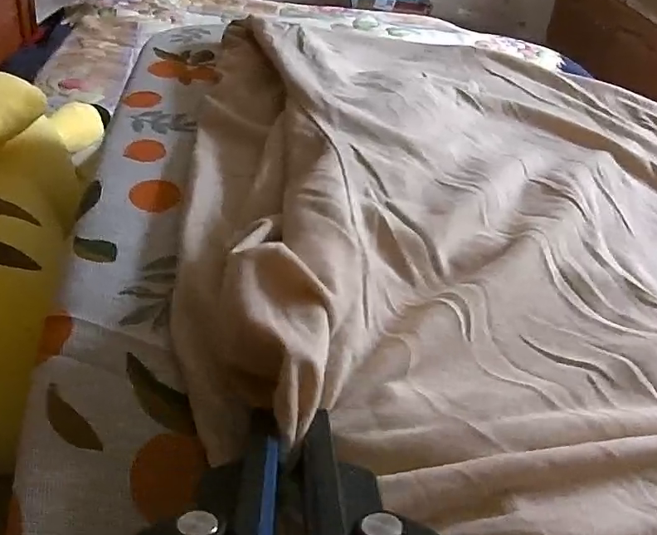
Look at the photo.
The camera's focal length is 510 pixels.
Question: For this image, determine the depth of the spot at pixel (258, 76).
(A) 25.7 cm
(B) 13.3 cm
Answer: A

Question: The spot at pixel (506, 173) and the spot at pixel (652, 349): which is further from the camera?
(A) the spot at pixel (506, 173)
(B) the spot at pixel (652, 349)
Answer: A

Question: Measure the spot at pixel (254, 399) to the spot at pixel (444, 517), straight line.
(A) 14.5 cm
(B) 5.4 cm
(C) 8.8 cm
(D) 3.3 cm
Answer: B

